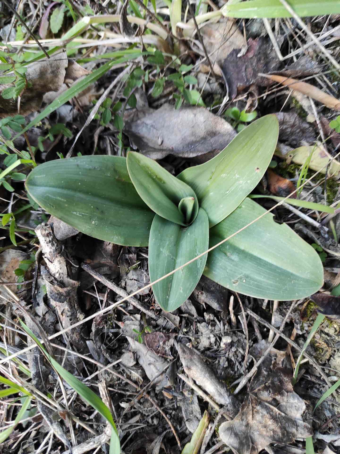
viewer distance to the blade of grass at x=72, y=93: 22.3 cm.
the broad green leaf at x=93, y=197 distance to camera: 20.1 cm.
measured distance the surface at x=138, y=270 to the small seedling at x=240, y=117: 13.1 cm.
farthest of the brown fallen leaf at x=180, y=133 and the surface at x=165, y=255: The brown fallen leaf at x=180, y=133.
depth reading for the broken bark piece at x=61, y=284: 22.9 cm.
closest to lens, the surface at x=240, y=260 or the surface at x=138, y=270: The surface at x=240, y=260.
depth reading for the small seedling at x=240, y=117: 24.0 cm.
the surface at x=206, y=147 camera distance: 23.5 cm.
